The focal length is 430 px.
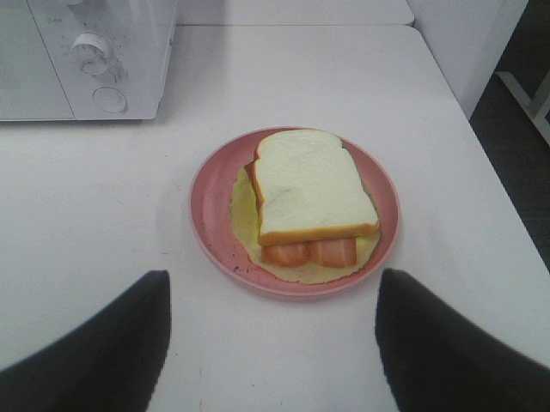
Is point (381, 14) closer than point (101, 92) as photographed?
No

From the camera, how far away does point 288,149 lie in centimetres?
43.5

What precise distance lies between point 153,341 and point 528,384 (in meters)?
0.08

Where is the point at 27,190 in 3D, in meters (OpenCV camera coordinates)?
(-0.262, 0.000, 0.459)

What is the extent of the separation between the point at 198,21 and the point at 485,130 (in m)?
1.28

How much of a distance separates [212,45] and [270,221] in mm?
376

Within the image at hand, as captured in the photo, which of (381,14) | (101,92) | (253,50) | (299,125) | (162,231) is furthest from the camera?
(381,14)

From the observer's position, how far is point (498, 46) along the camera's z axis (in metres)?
0.52

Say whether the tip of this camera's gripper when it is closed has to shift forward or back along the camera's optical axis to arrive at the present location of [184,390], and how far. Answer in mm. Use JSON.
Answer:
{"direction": "forward", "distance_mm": 214}

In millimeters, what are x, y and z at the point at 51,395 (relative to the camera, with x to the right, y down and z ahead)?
(-32, 29, 62)

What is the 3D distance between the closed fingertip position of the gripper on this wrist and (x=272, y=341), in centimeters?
25.9

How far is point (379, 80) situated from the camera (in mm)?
607

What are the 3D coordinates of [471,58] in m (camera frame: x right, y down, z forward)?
(0.247, -0.165, 0.546)

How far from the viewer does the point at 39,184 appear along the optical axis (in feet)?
1.52

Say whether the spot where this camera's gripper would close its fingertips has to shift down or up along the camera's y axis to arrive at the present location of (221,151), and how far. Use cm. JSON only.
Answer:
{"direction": "up", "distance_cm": 7.2}

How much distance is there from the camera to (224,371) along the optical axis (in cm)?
34.4

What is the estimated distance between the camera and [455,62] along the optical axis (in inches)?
22.97

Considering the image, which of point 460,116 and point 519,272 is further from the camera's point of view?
point 460,116

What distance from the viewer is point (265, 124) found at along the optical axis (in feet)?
1.76

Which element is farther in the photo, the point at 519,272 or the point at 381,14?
the point at 381,14

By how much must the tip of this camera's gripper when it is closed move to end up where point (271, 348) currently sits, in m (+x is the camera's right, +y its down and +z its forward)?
(-0.003, 0.100, 0.236)

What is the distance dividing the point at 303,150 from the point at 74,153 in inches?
10.48

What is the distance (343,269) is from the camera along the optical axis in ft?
1.27

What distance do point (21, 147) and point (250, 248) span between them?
30.8 centimetres

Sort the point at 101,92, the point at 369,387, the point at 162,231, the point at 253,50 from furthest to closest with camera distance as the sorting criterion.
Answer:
the point at 253,50, the point at 101,92, the point at 162,231, the point at 369,387

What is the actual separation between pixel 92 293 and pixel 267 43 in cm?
44.3

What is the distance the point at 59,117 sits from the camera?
0.50 m
